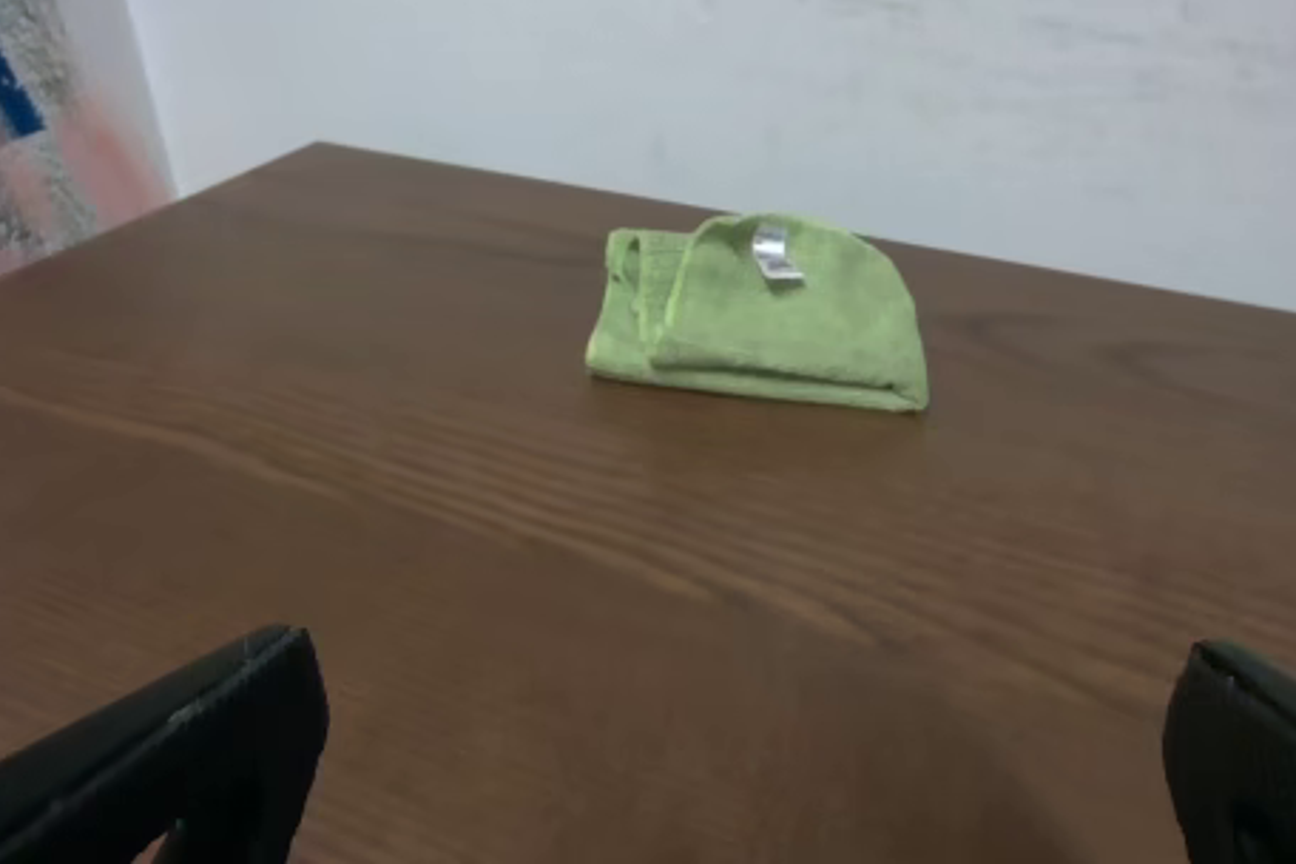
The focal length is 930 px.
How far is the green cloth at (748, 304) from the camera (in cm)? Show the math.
True span ≈ 15.5 cm
Edge pixels: (607, 290), (912, 321)
Span in pixels = √((912 - 607)² + (321 - 290)²) = 307 px
Depth = focal length · true span / span in pixels = 930 · 15.5 / 307 = 47.0 cm
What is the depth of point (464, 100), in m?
0.709
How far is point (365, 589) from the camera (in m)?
0.332
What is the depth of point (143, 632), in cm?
31.0
